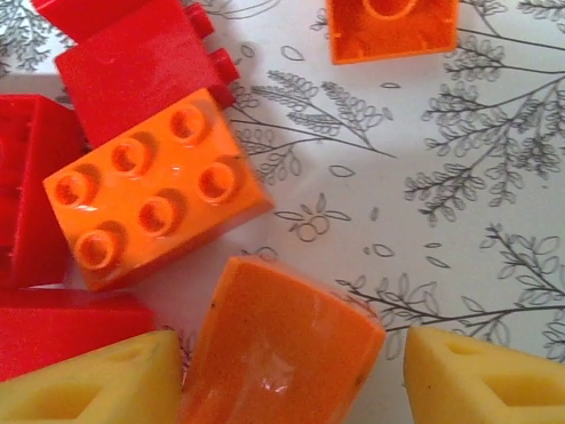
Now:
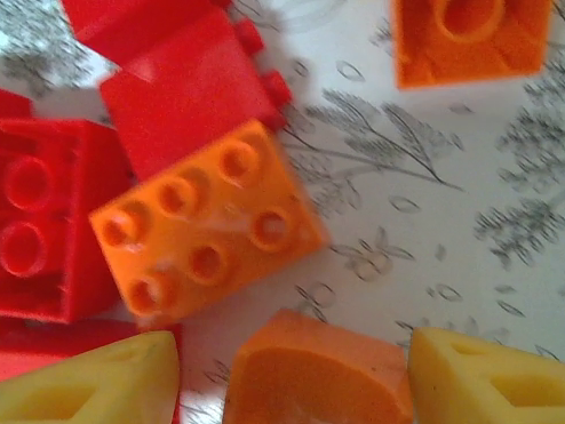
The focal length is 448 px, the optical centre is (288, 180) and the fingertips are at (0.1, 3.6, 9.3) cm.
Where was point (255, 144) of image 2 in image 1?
[202, 107]
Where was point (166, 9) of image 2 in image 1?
out of view
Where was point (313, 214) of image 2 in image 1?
[259, 180]
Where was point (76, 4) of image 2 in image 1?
out of view
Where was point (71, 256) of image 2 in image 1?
[21, 222]
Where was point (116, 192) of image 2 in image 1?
[69, 161]
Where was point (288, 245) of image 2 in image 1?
[233, 198]
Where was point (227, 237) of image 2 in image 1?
[175, 192]
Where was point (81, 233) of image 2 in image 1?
[32, 199]
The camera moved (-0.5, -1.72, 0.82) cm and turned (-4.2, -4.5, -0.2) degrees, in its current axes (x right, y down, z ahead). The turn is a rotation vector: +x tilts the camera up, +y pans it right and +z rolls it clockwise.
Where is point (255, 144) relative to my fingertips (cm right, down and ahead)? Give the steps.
Match in image 1: (202, 107)
Lens distortion: small
Without the rotation = (202, 107) rotated by (4.2, 4.5, 0.2) degrees = (237, 74)
Disparity in y = 74 - 144 = -70 px
Pixels from centre = 74 - 180 = -106 px
Depth = (focal length * move down - pixels from centre * move ahead) / disparity = (448 * (-1.72) - (-106) * 0.82) / (-70) = (-770.56 - (-86.92)) / (-70) = -683.64 / (-70) = 9.8 cm
Right of the camera = (x - centre x) * depth / focal length = (255 - 288) * 9.8 / 448 = -0.7 cm
Down from the camera = (y - centre y) * depth / focal length = (144 - 180) * 9.8 / 448 = -0.8 cm
From the fingertips = (right, down, depth) - fingertips = (-0.7, -0.8, 9.8) - (0.1, 3.6, 9.3) = (-0.8, -4.4, 0.5) cm
Between the fingers? no
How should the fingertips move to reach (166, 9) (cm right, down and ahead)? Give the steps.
Match in image 1: out of view, so can't triangulate
Depth: about 10.2 cm
Right of the camera = (x - centre x) * depth / focal length = (166 - 288) * 10.2 / 448 = -2.8 cm
Down from the camera = (y - centre y) * depth / focal length = (9 - 180) * 10.2 / 448 = -3.9 cm
From the fingertips = (right, down, depth) - fingertips = (-2.8, -3.9, 10.2) - (0.1, 3.6, 9.3) = (-2.9, -7.5, 0.9) cm
Between the fingers? no
